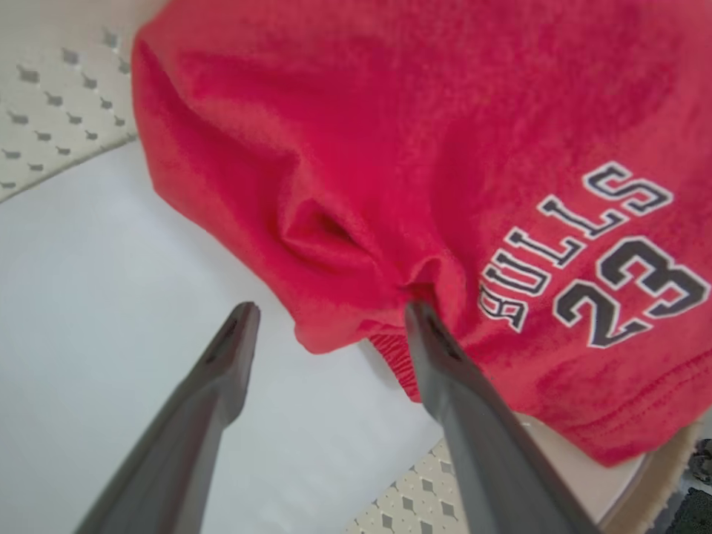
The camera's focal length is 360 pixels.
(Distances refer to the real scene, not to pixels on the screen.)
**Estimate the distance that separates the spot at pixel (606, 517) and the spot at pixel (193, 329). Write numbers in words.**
seventeen centimetres

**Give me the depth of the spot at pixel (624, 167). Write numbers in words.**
ten centimetres

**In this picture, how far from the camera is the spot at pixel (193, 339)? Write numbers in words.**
fifteen centimetres

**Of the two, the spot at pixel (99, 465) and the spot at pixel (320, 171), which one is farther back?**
the spot at pixel (99, 465)

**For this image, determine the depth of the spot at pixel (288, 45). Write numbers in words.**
nine centimetres

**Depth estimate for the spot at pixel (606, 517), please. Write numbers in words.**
thirteen centimetres

